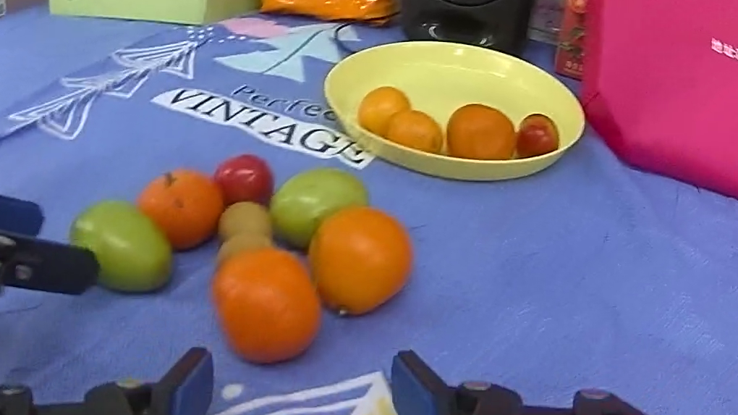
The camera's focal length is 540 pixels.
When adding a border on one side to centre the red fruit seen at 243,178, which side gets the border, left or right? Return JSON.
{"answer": "left"}
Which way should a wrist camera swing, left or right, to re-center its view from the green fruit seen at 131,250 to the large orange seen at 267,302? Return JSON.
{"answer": "right"}
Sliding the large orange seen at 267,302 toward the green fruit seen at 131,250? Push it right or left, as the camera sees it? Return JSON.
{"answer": "left"}
